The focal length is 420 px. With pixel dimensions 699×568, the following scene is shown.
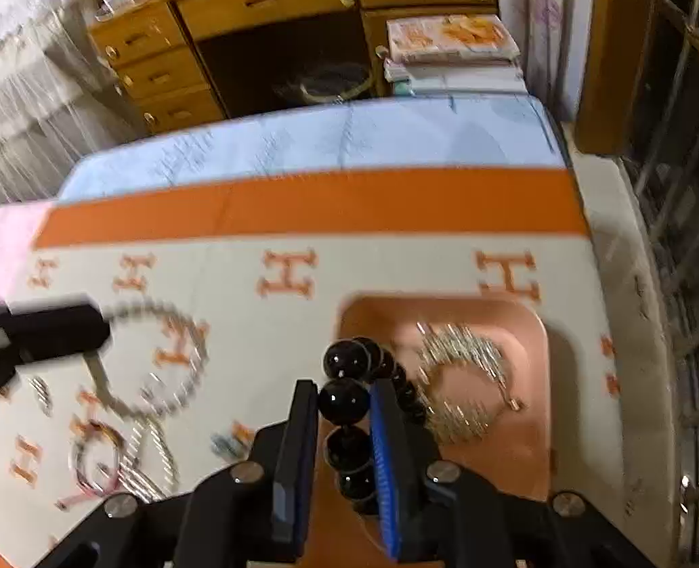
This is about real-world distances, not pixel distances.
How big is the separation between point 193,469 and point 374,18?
1.027m

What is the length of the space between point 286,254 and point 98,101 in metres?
1.300

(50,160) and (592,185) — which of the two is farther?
(50,160)

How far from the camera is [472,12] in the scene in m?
0.819

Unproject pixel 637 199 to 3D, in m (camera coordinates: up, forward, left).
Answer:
(0.174, 0.693, -0.593)

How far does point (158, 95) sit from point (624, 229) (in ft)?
4.505

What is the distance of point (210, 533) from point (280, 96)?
4.716 feet

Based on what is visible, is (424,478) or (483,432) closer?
(424,478)

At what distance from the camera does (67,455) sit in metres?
0.288

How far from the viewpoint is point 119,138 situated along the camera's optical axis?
1269 millimetres

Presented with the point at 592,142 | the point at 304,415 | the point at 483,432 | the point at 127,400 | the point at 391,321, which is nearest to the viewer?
the point at 304,415

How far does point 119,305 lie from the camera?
36.4 cm

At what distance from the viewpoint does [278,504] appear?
7.2 cm

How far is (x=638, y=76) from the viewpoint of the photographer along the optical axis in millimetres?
591

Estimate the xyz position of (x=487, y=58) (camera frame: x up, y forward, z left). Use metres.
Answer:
(0.422, 0.665, -0.260)

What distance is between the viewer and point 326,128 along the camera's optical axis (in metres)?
0.435

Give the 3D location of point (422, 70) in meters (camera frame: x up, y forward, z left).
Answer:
(0.413, 0.721, -0.143)

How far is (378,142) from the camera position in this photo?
0.406 m

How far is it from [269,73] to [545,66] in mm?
921

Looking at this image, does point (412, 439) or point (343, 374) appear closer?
point (412, 439)

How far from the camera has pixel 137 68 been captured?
1071 mm

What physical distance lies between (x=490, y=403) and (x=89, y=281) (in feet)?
1.353

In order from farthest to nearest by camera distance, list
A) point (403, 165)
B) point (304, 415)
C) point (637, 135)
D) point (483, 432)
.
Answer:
point (637, 135) → point (403, 165) → point (483, 432) → point (304, 415)
